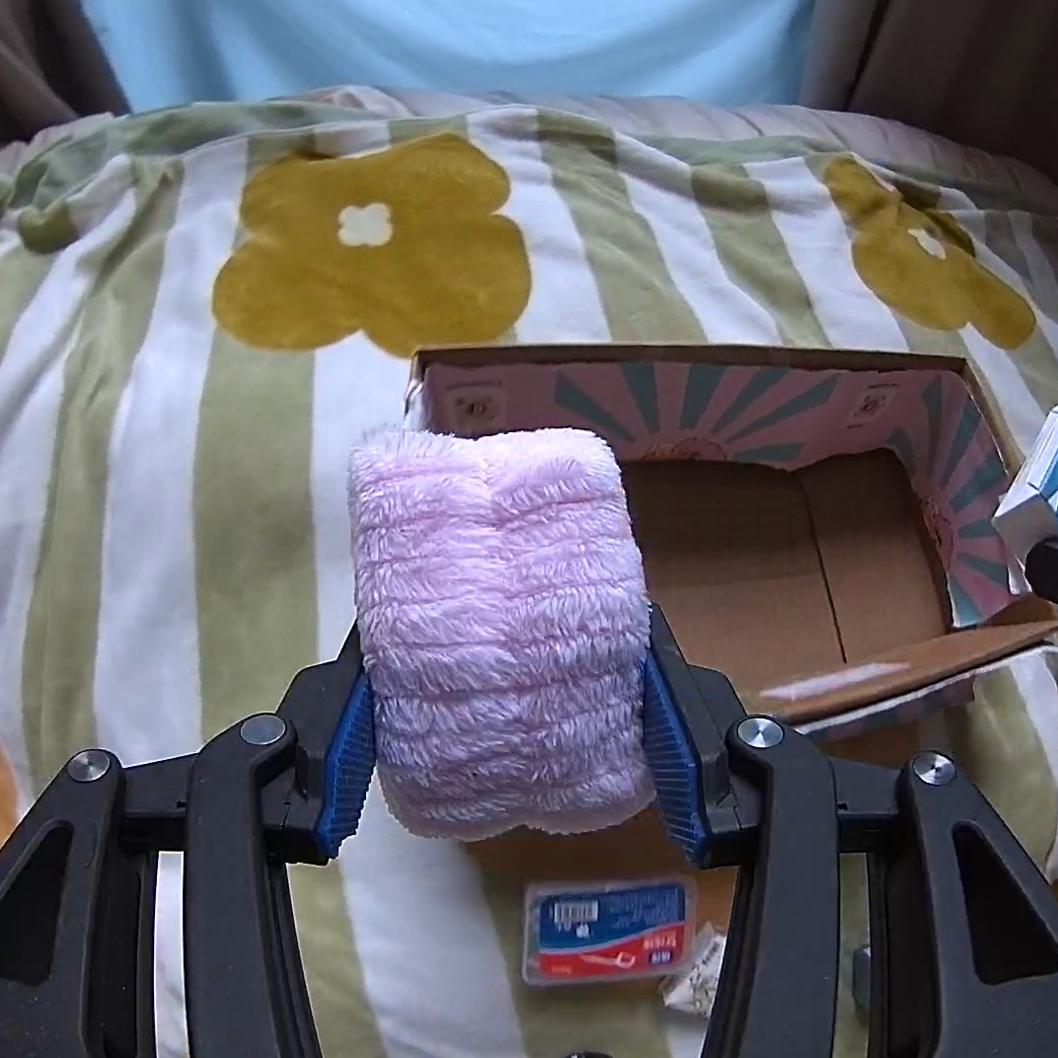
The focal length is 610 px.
Compared with the rolled pink fluffy towel seen at (x=498, y=621), is the cardboard box seen at (x=878, y=571) closer to the camera or farther from it?
[1] farther [2] closer
-> 1
I need the cardboard box seen at (x=878, y=571) at the rolled pink fluffy towel seen at (x=498, y=621). Do I move it left or right in the picture?
[1] right [2] left
-> 2
In the robot's view, is the rolled pink fluffy towel seen at (x=498, y=621) wider than 10 cm?
[1] No [2] Yes
-> 1
